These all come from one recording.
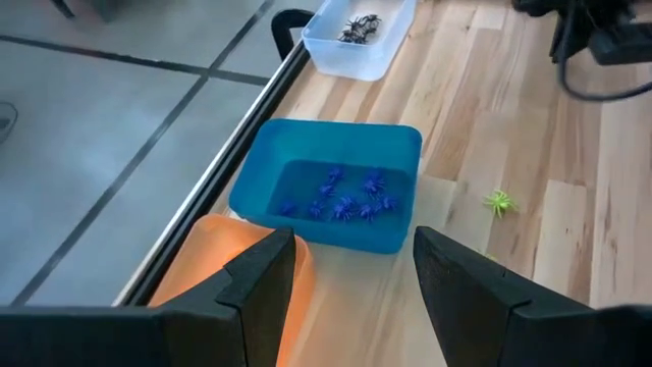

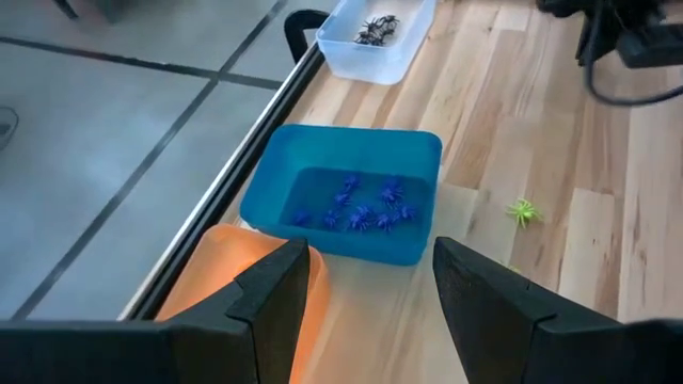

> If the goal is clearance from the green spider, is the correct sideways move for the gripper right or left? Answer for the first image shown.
left
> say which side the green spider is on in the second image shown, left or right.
right
